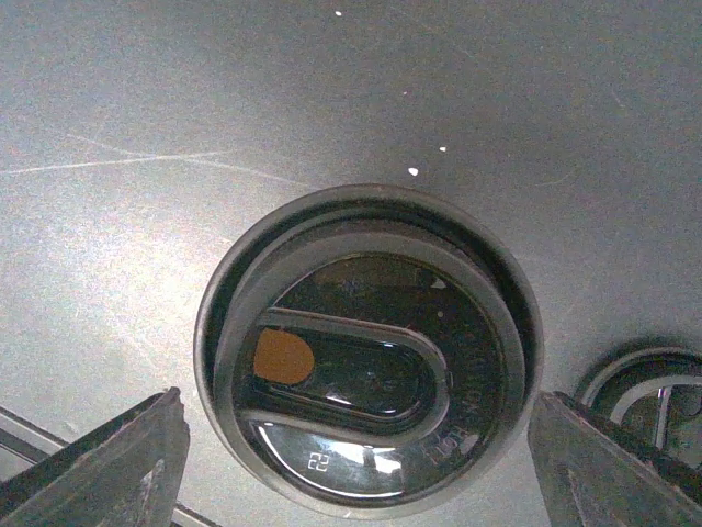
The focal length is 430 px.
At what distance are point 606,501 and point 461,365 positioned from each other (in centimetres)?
3.6

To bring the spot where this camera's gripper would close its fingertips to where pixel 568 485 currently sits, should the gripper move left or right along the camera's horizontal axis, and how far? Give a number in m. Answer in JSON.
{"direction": "right", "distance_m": 0.039}

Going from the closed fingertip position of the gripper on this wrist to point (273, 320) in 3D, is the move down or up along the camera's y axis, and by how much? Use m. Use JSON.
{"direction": "up", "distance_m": 0.021}

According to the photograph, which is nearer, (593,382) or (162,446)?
(162,446)

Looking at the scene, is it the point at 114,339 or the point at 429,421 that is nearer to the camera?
the point at 429,421

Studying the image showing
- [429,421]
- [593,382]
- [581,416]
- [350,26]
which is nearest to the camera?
[581,416]

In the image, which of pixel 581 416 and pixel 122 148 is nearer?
pixel 581 416

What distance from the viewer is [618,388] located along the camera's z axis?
0.209 metres

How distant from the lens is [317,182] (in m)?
0.210

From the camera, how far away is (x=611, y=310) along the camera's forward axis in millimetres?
219

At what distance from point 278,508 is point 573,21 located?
0.961ft

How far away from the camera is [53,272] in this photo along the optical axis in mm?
220

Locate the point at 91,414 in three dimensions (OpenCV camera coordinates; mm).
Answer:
(-140, 82, 234)

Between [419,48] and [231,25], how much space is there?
0.088 meters

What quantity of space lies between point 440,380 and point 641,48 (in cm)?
19.9

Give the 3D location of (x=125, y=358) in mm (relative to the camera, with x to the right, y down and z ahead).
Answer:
(-118, 50, 228)

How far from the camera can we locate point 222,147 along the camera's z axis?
20.8cm

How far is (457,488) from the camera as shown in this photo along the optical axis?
3.95 inches

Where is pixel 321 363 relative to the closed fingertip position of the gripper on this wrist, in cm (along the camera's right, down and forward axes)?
(-0.8, -1.0, 0.4)

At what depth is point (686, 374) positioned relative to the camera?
0.194m

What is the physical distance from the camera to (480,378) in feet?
0.316

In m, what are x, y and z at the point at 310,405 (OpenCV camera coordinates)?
(-0.008, 0.033, 0.101)

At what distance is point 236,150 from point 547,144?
150 mm

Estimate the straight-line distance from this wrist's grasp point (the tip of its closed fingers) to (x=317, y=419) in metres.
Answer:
0.011

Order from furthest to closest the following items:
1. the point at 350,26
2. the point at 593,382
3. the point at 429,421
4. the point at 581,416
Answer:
the point at 593,382
the point at 350,26
the point at 429,421
the point at 581,416

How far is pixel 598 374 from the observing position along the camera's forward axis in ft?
0.715

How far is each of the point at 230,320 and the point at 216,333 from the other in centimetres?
1.8
